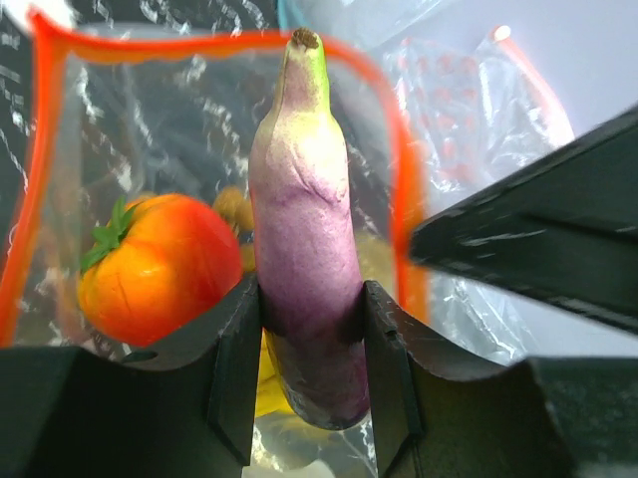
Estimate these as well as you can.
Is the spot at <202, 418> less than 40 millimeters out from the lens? No
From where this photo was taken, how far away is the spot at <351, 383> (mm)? 147 millimeters
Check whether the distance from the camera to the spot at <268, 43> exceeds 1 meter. No
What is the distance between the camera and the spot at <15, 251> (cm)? 25.4 centimeters
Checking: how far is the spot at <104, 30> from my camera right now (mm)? 381 millimeters
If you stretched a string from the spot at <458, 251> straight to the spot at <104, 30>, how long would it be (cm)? 42.3 centimeters
